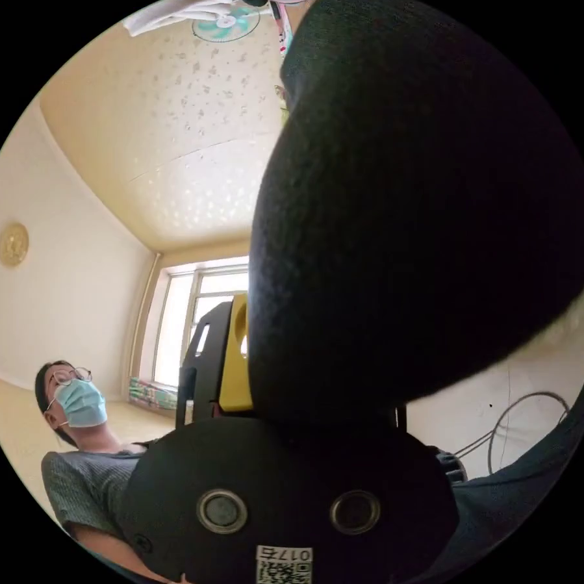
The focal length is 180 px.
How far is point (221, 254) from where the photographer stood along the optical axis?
240.8 centimetres

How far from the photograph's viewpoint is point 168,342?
7.491 feet

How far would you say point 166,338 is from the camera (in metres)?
2.30

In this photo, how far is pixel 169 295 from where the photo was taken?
8.311 feet

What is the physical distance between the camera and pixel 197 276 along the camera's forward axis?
2517mm

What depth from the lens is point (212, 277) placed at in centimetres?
254.1

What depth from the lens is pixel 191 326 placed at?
88.75 inches
